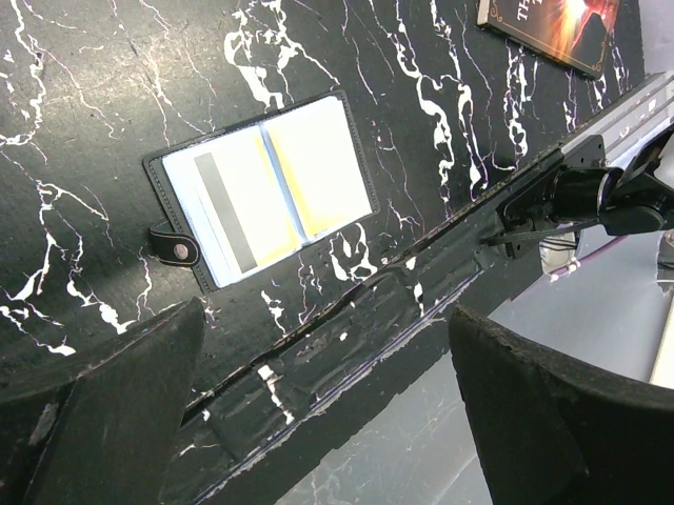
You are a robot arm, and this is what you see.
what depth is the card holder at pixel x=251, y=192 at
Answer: 28.9 centimeters
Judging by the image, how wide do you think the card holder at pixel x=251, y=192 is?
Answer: 10.0 centimeters
